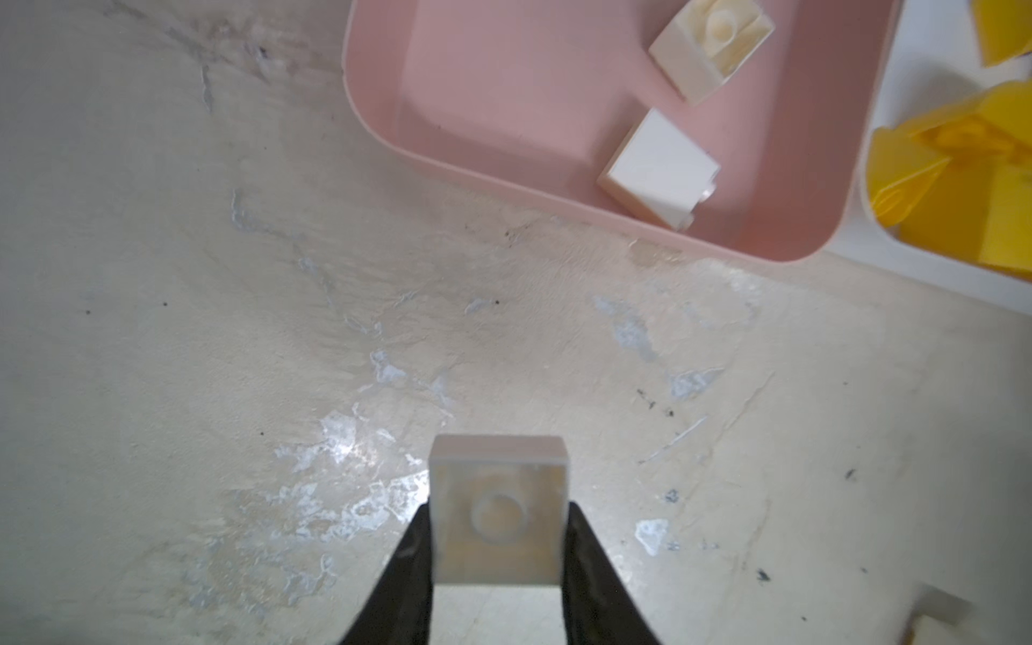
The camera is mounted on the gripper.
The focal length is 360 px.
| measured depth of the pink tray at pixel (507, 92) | 16 cm |
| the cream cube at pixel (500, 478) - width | 3 cm |
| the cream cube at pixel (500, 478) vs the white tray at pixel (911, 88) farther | The white tray |
